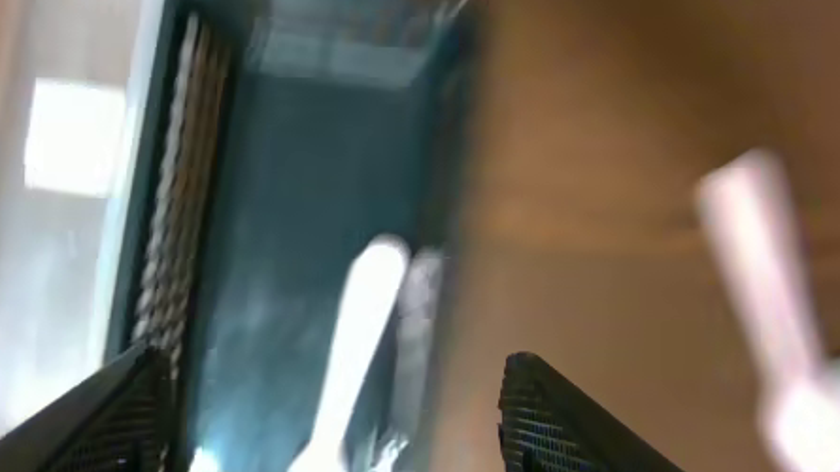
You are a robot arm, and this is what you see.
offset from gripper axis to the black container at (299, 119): Left by 1.9cm, then down by 3.9cm.
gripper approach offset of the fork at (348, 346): 18.2cm.
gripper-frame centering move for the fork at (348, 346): Right by 0.7cm, then down by 14.4cm.
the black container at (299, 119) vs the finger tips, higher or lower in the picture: Higher.
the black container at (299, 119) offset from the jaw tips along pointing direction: 23.8cm.
